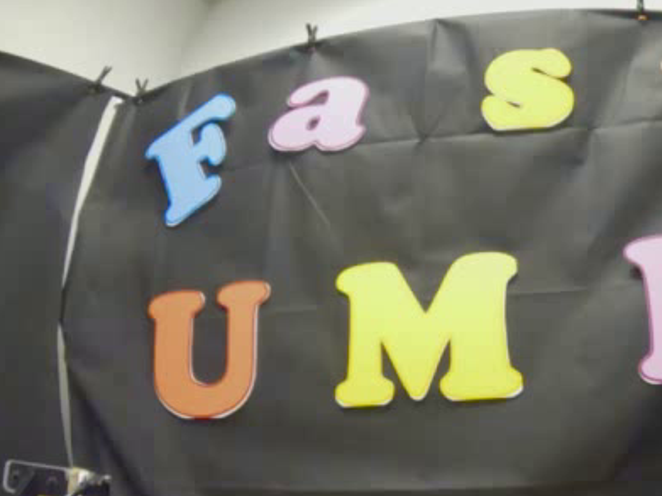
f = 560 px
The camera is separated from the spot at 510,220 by 39.1 in.
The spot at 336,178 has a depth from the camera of 46.5 in.
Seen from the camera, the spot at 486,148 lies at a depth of 42.0 in.
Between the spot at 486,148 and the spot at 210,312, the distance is 27.2 in.
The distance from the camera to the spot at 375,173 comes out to 45.1 in.
